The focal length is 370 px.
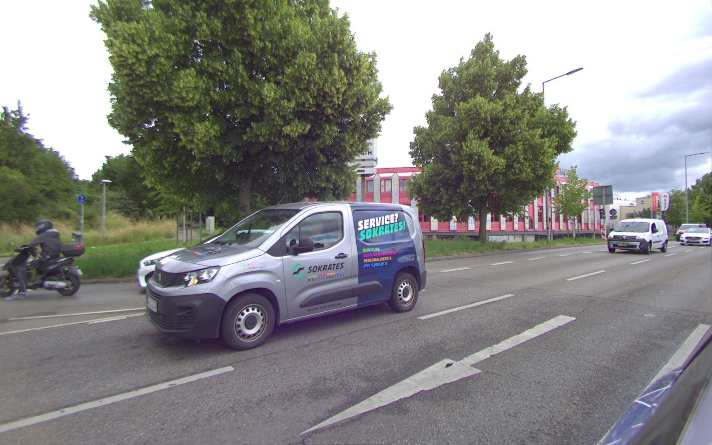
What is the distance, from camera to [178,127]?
10616mm

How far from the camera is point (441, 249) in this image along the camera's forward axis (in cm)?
1735

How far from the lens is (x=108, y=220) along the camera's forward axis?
88.7 feet

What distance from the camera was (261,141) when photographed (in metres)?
12.4

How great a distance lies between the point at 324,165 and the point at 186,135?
4.60m

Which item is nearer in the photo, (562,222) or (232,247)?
(232,247)

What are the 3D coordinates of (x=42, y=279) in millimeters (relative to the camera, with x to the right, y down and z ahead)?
(-6760, 1298, 8060)

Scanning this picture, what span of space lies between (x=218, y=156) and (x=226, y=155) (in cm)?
88

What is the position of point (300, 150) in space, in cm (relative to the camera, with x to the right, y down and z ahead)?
(-167, -214, 1200)

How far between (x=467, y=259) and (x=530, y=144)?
7.87 meters

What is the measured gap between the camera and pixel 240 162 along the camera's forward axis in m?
13.0

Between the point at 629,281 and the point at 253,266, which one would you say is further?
the point at 629,281

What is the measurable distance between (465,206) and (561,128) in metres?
6.85

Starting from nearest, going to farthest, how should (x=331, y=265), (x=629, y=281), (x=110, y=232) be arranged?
1. (x=331, y=265)
2. (x=629, y=281)
3. (x=110, y=232)

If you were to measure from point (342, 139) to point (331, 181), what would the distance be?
1.72 meters

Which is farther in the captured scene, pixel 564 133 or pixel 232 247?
pixel 564 133

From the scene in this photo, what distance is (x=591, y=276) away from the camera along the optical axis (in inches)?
392

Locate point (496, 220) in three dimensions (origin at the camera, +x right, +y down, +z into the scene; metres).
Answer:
(16.67, 0.19, 42.17)

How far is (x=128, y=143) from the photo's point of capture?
12987 millimetres

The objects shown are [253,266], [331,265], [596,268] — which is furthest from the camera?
[596,268]

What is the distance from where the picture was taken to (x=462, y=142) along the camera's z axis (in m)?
19.6

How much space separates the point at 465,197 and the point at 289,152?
12.2 meters

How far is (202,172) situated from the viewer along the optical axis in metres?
14.0
